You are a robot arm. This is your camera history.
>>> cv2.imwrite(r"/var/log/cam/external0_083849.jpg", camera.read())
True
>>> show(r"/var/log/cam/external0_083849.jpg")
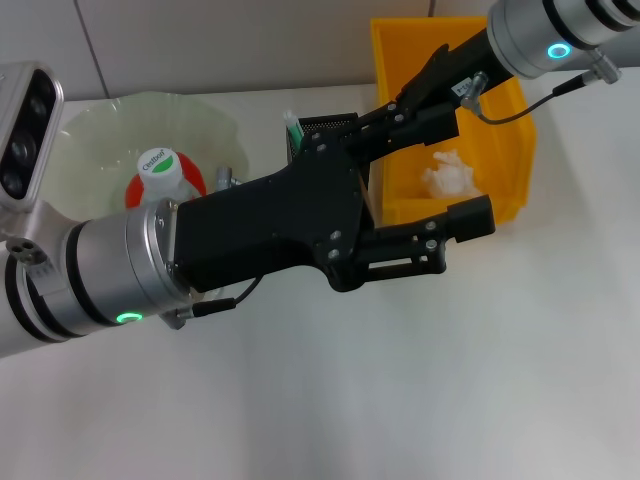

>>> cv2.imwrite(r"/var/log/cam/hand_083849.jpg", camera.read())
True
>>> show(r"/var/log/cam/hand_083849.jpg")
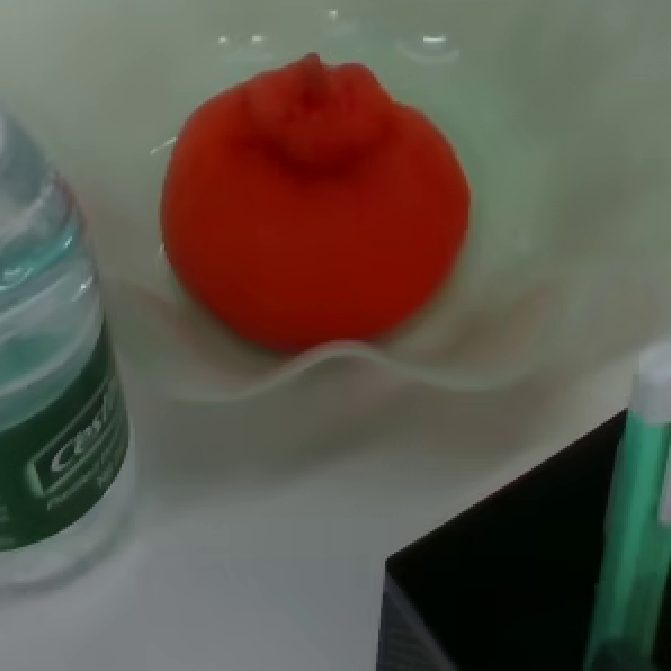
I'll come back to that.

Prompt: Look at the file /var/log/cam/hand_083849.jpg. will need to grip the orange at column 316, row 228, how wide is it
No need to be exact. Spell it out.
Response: Three inches.

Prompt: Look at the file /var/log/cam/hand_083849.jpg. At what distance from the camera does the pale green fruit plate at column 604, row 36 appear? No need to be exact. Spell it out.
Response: Seventeen inches.

